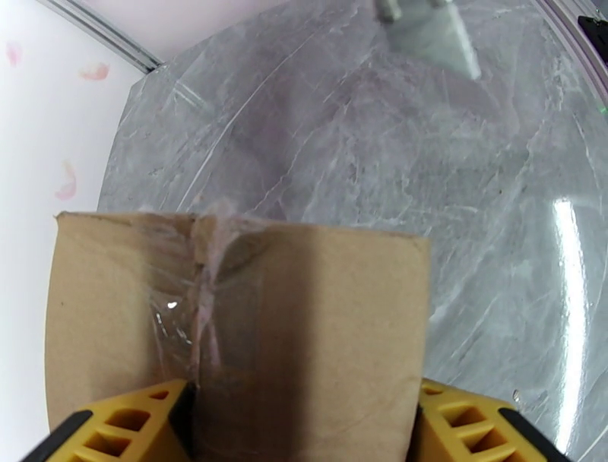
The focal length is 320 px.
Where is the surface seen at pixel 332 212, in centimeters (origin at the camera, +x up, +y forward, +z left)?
(2.1, 26.3, -2.9)

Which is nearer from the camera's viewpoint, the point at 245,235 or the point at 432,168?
the point at 245,235

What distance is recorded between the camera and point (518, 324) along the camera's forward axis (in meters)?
0.17

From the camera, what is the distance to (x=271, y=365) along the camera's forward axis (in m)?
0.07

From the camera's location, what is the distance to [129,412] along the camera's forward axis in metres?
0.07

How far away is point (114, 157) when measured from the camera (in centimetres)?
47.8

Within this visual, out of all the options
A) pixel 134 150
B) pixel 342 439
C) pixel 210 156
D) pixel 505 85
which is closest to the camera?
pixel 342 439

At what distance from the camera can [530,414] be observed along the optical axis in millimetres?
149

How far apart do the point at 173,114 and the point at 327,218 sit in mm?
305

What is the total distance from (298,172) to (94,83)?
0.48 meters

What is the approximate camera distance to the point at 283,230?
7.6cm

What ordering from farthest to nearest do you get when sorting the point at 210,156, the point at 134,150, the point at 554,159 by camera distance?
the point at 134,150 > the point at 210,156 > the point at 554,159

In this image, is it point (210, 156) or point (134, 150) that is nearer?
point (210, 156)

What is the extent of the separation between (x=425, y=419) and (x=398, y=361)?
0.02 m

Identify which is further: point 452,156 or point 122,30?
point 122,30

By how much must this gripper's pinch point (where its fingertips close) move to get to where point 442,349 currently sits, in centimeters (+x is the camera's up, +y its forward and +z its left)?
(-3.1, 10.7, -10.1)

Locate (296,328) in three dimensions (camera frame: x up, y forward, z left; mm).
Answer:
(-20, 70, 0)

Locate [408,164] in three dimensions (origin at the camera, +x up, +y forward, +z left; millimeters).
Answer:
(59, 242, -90)

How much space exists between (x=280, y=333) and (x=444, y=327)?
17.4 centimetres

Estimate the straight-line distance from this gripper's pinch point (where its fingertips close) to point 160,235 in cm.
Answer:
6.6

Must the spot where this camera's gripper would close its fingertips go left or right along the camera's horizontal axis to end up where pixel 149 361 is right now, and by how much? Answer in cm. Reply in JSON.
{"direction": "left", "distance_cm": 4.9}

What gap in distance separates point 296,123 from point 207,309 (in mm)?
262

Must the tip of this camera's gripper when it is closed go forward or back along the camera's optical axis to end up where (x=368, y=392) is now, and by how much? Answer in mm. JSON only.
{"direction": "back", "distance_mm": 26}

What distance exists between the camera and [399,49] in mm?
270

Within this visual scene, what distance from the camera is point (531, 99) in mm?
198

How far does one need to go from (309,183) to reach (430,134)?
0.12 metres

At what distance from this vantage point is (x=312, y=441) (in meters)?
0.06
